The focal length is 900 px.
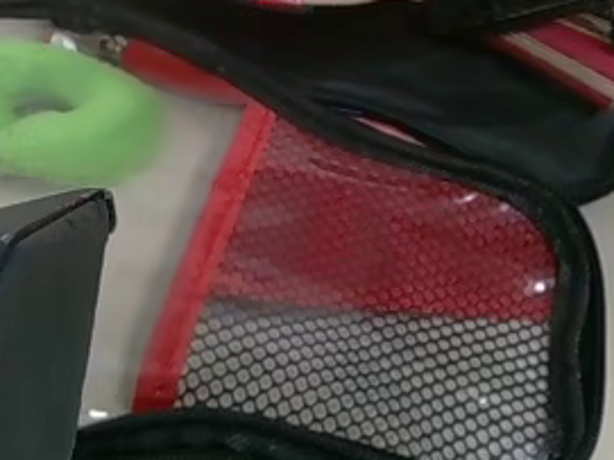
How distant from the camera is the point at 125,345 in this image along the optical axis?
0.252 m

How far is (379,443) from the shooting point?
0.758 ft

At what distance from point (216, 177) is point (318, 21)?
0.090m

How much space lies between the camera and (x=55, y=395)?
86 mm

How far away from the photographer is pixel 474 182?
0.987 feet

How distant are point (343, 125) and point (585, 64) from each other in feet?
0.312

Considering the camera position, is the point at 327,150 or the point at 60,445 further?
the point at 327,150

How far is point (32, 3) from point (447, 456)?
0.729 feet

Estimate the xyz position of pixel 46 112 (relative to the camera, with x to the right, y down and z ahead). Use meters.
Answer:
(-0.084, -0.038, 0.290)

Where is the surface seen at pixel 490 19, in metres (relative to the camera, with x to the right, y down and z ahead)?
(0.068, -0.078, 0.324)

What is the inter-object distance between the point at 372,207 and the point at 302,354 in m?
0.063

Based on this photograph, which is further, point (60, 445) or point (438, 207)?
point (438, 207)

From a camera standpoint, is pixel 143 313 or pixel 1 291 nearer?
pixel 1 291

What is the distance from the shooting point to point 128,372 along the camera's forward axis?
0.245 m

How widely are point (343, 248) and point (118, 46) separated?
0.383 feet

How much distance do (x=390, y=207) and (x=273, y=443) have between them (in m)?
0.097

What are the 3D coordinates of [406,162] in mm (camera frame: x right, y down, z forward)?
(34, -23, 305)

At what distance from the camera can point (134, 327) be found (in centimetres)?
25.7

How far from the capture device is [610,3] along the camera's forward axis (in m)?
0.297

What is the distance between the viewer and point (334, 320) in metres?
0.259

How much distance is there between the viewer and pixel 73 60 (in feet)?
0.990
